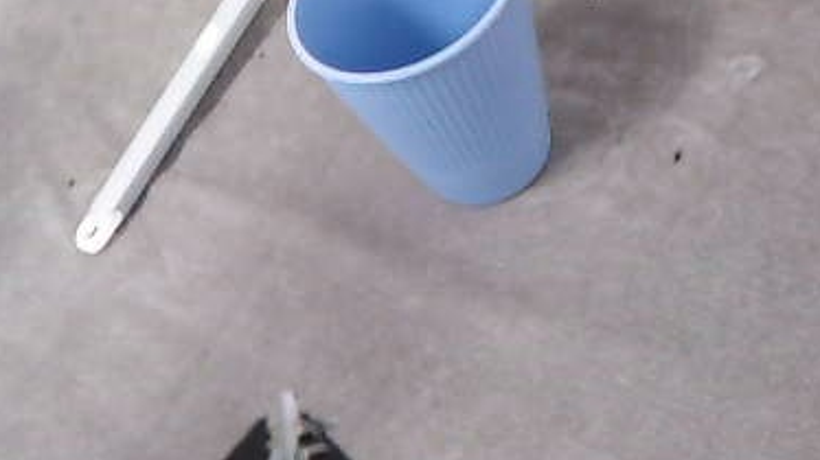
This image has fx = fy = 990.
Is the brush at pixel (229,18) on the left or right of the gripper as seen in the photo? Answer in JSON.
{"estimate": "left"}
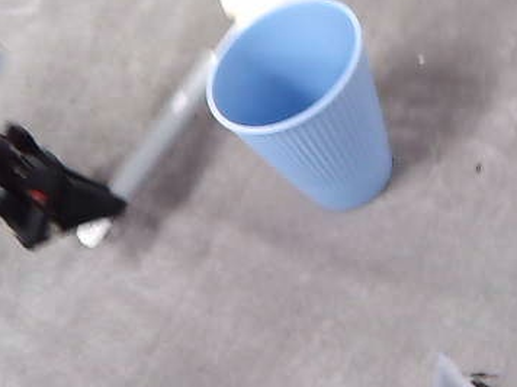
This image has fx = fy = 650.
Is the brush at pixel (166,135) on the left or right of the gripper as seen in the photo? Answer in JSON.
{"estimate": "left"}
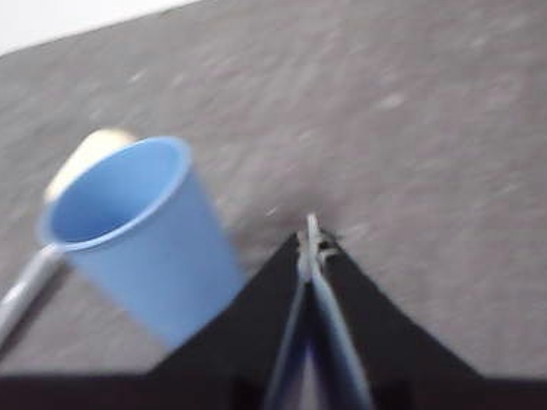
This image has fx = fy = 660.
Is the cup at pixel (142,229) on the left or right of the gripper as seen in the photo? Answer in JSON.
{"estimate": "left"}
